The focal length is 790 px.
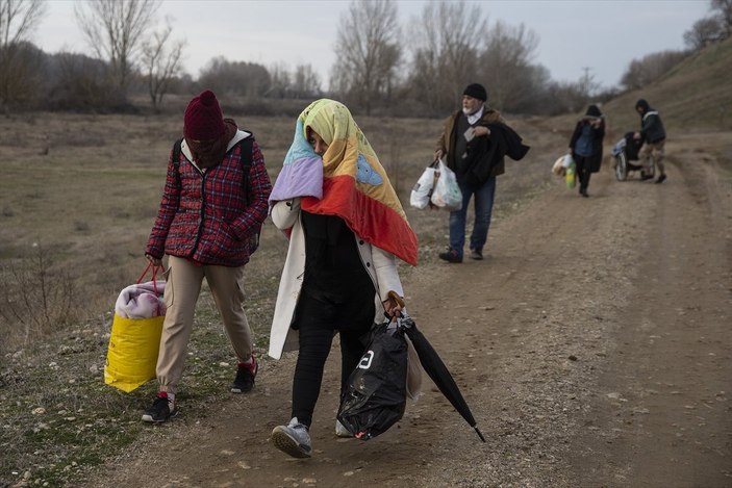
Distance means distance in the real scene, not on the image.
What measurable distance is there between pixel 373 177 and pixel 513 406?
185 cm

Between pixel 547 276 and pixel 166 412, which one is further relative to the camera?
pixel 547 276

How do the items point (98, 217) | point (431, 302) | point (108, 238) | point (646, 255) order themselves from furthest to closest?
point (98, 217) > point (108, 238) > point (646, 255) > point (431, 302)

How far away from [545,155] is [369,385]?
29.0 m

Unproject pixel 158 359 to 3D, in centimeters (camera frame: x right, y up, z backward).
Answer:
(-124, -69, -473)

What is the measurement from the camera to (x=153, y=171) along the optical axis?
28859mm

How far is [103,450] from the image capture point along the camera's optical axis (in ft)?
14.2

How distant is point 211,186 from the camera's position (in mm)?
4656

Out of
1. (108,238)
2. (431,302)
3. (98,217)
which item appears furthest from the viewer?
(98,217)

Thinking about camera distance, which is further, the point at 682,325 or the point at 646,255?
the point at 646,255

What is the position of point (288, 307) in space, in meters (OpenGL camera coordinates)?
(-0.41, -0.34, -4.23)

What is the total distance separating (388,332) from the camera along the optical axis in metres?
4.12

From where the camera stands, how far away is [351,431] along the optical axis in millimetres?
4035

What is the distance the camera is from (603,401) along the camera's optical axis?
5.18m

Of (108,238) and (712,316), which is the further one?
(108,238)

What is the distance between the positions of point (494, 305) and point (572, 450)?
3282 mm

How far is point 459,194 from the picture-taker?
8.84 m

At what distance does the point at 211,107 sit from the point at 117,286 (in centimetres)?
751

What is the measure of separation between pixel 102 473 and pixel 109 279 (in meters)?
8.86

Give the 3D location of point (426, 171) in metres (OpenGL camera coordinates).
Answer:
(0.68, 0.82, -8.98)

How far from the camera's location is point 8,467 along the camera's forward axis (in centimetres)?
404

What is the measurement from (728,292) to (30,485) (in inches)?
265

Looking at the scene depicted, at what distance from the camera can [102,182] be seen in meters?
25.7
